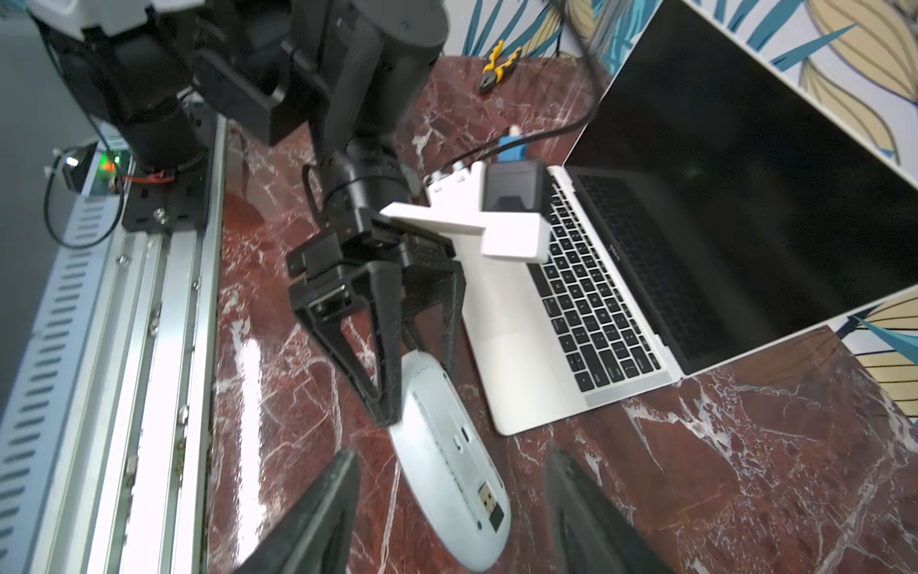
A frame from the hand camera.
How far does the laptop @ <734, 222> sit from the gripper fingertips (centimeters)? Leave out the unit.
32.2
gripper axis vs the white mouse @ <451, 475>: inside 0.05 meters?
Nope
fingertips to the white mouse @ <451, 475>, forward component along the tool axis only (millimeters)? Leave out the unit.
44
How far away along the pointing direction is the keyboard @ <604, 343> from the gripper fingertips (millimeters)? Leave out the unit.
221
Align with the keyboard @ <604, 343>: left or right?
right
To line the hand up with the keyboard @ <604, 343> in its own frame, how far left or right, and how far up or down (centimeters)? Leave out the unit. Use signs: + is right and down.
16.2, 12.2
